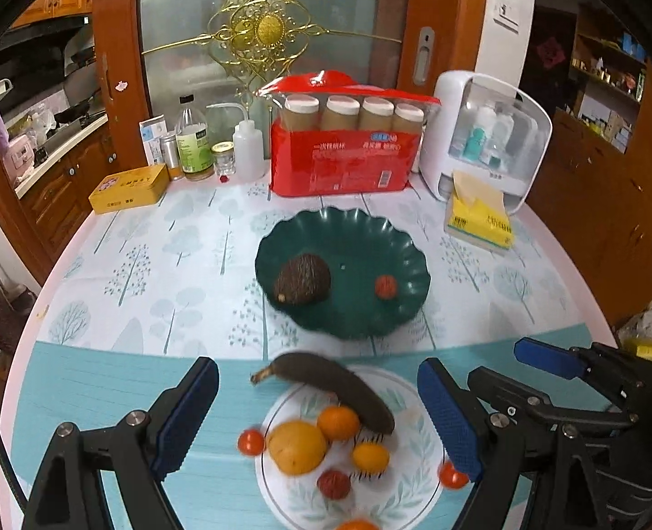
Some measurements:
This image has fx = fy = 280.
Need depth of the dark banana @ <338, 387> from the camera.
25.6 centimeters from the camera.
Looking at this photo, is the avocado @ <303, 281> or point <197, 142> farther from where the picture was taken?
It would be point <197, 142>.
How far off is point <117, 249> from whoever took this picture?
It's 40.3 centimeters away.
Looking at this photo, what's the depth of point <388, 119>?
43.8 centimeters from the camera.
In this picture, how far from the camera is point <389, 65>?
Roughly 53.1 centimeters from the viewpoint.
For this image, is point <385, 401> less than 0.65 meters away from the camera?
yes
